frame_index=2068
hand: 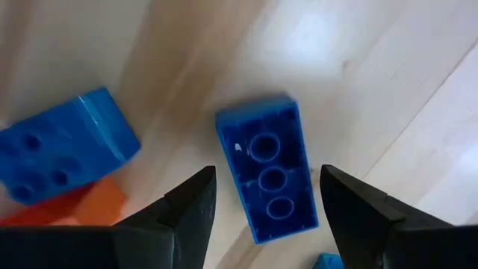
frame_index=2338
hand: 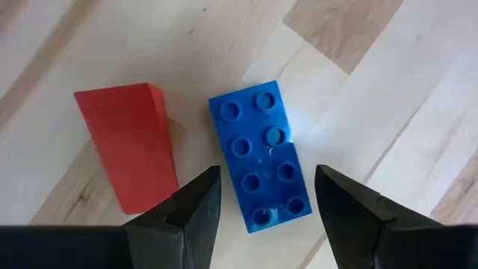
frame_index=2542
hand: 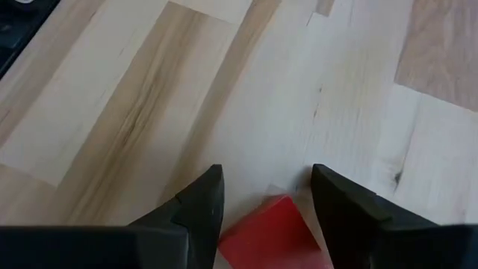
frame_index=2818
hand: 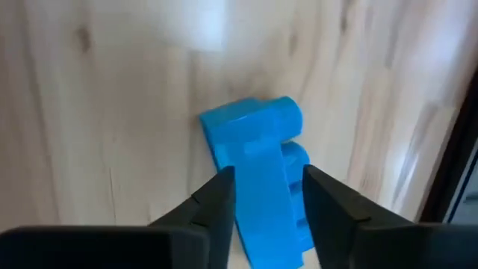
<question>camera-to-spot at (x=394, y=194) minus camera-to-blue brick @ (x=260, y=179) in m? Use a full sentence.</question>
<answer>The depth of the spot at (x=394, y=194) exceeds that of the blue brick @ (x=260, y=179) by 0.093 metres.</answer>
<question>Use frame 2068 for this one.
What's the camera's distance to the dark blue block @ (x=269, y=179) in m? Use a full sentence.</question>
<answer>From the look of it, the dark blue block @ (x=269, y=179) is 0.106 metres from the camera.</answer>
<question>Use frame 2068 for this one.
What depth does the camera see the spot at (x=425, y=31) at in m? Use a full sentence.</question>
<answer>The distance between the camera and the spot at (x=425, y=31) comes out to 0.108 metres.</answer>
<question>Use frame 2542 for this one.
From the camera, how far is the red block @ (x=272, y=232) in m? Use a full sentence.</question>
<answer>The distance between the camera and the red block @ (x=272, y=232) comes out to 0.093 metres.</answer>
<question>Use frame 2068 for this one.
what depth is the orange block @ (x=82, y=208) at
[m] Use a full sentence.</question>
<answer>The orange block @ (x=82, y=208) appears at a camera distance of 0.098 metres.</answer>
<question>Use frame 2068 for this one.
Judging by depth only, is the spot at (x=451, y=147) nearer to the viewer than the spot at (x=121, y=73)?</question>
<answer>No</answer>
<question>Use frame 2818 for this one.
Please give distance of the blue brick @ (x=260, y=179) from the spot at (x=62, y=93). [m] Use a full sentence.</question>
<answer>The Euclidean distance from the blue brick @ (x=260, y=179) to the spot at (x=62, y=93) measures 0.114 metres.</answer>
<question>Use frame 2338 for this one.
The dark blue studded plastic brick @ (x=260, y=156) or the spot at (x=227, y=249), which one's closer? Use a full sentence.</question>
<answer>Out of the spot at (x=227, y=249) and the dark blue studded plastic brick @ (x=260, y=156), closest to the camera is the dark blue studded plastic brick @ (x=260, y=156).</answer>
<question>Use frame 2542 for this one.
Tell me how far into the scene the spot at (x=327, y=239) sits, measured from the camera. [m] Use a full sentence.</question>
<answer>From the lens, the spot at (x=327, y=239) is about 0.089 metres away.</answer>
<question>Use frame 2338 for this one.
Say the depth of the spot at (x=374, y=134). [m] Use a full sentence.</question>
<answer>The distance between the camera and the spot at (x=374, y=134) comes out to 0.133 metres.</answer>
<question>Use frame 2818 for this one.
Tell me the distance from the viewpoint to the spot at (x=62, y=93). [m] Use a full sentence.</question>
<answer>Relative to the camera, the spot at (x=62, y=93) sits at a depth of 0.124 metres.</answer>
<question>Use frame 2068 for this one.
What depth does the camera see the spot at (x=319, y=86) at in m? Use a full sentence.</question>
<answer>The image puts the spot at (x=319, y=86) at a depth of 0.113 metres.</answer>
